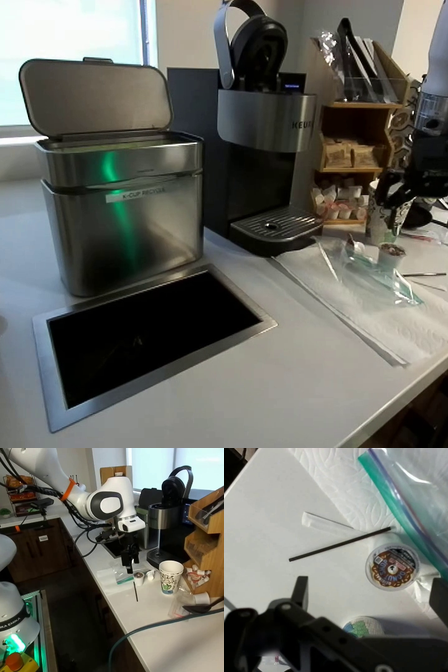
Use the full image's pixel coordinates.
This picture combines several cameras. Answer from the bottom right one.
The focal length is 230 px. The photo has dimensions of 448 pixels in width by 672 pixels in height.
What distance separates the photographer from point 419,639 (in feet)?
0.319

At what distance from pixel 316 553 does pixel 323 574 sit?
0.097ft

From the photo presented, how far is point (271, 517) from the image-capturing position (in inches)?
9.55

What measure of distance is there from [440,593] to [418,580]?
10.7 cm

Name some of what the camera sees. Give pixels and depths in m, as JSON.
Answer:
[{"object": "dark stirrer", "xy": [340, 544], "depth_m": 0.251}, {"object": "white container", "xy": [393, 567], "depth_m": 0.210}]

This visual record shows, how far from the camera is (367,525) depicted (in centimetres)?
23.9

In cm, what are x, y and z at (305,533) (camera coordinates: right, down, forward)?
(-3.3, -2.9, 24.9)

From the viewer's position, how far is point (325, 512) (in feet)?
0.777

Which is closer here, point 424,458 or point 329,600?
point 424,458

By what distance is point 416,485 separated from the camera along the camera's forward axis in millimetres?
216

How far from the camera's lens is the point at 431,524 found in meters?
0.234

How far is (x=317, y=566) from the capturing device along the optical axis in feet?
0.883

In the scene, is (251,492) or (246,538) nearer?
(251,492)

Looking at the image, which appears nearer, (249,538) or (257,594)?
(249,538)

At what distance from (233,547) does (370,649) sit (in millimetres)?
231

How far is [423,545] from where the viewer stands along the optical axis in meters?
0.227

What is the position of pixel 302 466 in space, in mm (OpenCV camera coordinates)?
(-32, -89, 216)

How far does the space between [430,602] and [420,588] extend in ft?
0.293
